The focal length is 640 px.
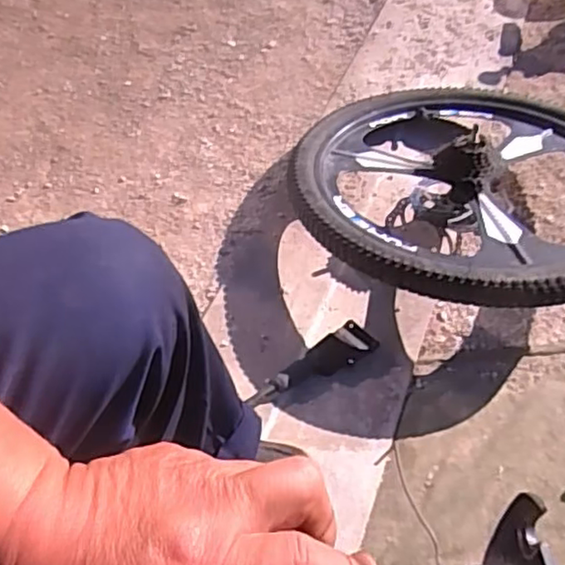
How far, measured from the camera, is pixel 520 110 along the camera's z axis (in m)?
1.079

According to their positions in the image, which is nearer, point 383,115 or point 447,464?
point 447,464

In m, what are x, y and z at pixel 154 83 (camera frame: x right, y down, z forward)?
(-0.246, -0.383, 1.183)

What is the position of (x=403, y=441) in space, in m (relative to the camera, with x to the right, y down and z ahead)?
(0.149, 0.199, 0.838)

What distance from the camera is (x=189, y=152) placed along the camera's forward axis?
43.20 inches

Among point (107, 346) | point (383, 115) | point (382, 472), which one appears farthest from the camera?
point (383, 115)

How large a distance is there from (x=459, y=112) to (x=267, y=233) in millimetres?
398

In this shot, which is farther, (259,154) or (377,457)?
(259,154)

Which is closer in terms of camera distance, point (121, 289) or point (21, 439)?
point (21, 439)

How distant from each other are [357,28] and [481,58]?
24.4cm

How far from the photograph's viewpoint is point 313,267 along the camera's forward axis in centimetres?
97.8

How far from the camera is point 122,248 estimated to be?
357 mm

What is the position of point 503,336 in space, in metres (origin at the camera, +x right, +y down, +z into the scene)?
(0.310, 0.075, 0.954)

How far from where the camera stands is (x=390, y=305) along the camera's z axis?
3.146ft

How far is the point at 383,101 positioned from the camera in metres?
1.129

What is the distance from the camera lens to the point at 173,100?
3.836 feet

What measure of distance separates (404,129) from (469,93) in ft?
0.391

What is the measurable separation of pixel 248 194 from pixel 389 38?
480 millimetres

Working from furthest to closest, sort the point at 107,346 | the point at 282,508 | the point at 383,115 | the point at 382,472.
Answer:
1. the point at 383,115
2. the point at 382,472
3. the point at 107,346
4. the point at 282,508

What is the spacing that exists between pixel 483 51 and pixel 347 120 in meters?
0.365

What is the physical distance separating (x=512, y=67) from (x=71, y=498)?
3.991ft

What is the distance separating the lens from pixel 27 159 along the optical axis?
1.057m

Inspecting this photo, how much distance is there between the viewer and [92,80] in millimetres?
1177
